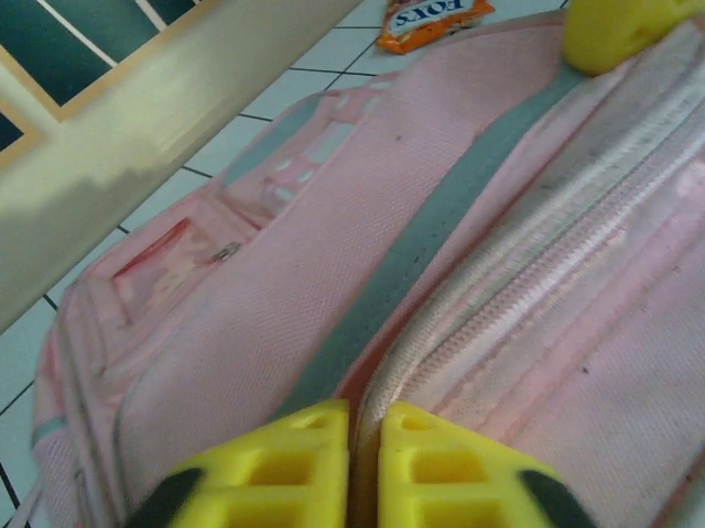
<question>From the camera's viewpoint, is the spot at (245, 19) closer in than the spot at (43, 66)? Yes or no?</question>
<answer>no</answer>
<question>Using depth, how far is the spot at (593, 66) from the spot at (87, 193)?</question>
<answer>50.2 cm</answer>
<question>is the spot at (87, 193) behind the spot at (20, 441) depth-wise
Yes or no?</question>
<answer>yes</answer>
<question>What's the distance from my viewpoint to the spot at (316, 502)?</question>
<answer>5.7 cm</answer>
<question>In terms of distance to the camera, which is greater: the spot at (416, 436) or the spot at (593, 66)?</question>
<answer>the spot at (593, 66)</answer>
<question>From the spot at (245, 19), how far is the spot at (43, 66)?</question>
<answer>24.2 cm</answer>
